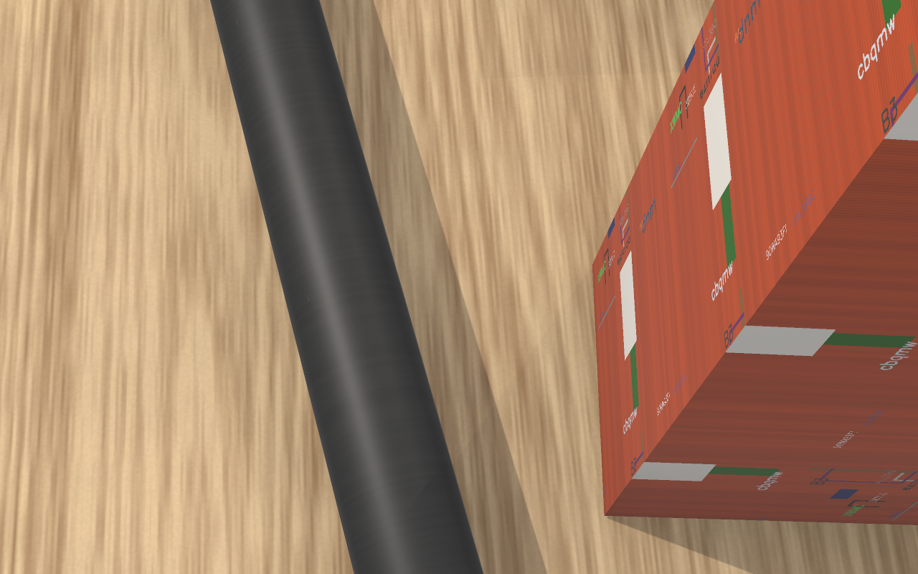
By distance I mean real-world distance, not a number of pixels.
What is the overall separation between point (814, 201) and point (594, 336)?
140 millimetres

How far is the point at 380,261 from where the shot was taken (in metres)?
0.307

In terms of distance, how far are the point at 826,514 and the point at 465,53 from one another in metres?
0.139

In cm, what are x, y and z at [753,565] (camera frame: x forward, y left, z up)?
(31.3, -6.3, -5.9)

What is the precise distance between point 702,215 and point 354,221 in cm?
8.8

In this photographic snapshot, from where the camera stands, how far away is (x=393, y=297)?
305 mm

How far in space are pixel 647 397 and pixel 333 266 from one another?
71mm

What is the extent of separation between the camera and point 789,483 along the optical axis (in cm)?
29.3

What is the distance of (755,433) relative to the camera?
265mm

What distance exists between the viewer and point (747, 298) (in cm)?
22.0

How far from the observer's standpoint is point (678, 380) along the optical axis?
25.7 cm

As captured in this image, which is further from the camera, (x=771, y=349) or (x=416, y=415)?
(x=416, y=415)

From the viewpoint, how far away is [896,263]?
0.661ft

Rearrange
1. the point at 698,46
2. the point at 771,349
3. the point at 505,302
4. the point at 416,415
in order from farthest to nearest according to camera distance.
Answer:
1. the point at 505,302
2. the point at 416,415
3. the point at 698,46
4. the point at 771,349

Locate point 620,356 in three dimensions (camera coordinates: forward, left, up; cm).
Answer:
(30.5, -3.4, -1.5)

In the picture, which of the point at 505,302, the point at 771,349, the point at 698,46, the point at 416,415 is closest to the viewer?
the point at 771,349

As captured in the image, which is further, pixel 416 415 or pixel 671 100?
pixel 416 415

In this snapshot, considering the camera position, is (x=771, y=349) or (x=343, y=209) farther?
(x=343, y=209)

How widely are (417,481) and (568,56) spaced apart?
5.02 inches

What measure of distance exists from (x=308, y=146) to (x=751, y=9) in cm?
11.8

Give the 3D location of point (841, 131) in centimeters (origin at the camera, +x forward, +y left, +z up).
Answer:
(18.5, -4.8, 2.0)

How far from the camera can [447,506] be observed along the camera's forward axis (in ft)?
0.939

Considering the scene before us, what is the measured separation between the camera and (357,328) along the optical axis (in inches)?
11.71
